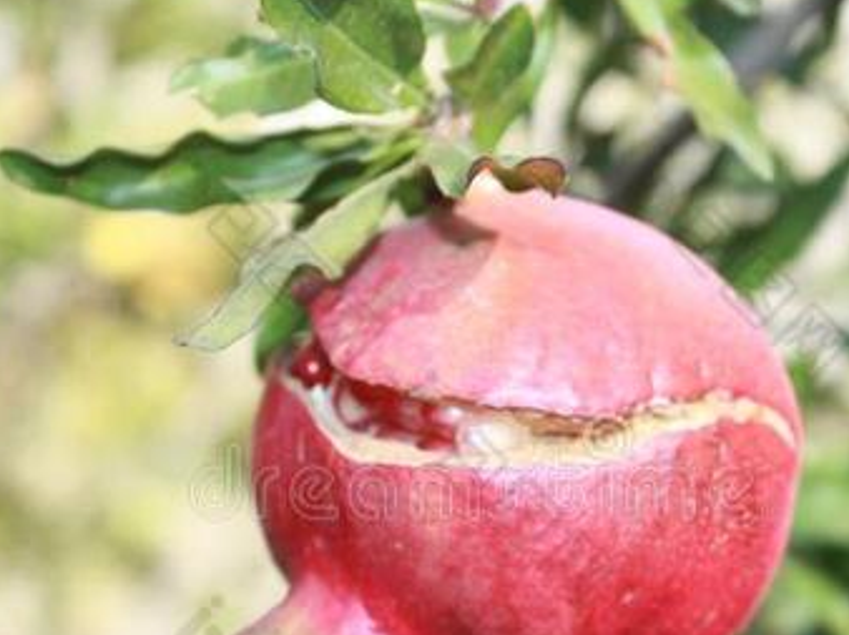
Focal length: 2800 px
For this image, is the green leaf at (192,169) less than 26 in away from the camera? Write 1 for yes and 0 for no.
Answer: 1
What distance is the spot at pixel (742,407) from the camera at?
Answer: 14.8 in from the camera.
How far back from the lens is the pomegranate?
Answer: 14.1 in from the camera.
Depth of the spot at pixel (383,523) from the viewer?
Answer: 14.3 in from the camera.
